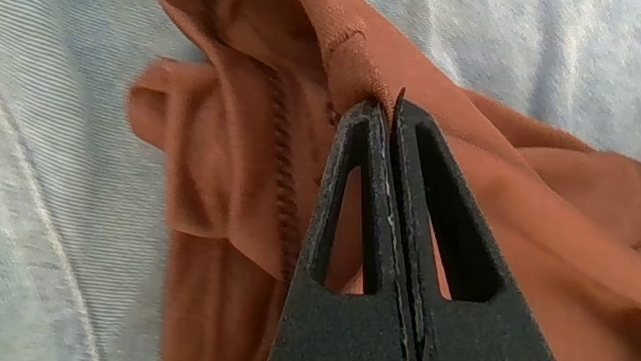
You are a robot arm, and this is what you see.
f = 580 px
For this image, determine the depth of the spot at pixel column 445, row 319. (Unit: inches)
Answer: Along the camera's viewing axis, the spot at pixel column 445, row 319 is 3.2 inches out.
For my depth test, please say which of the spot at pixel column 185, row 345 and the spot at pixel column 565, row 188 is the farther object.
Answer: Of the spot at pixel column 185, row 345 and the spot at pixel column 565, row 188, the one farther from the camera is the spot at pixel column 565, row 188.
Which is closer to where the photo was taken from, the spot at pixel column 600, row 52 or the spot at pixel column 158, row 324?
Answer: The spot at pixel column 600, row 52 and the spot at pixel column 158, row 324 differ in depth, and the closer of them is the spot at pixel column 158, row 324.
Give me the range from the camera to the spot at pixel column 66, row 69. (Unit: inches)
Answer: Relative to the camera, the spot at pixel column 66, row 69 sits at a depth of 7.3 inches.
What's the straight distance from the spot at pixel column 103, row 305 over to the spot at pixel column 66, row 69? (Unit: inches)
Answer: From the spot at pixel column 103, row 305 to the spot at pixel column 66, row 69 it is 3.1 inches.
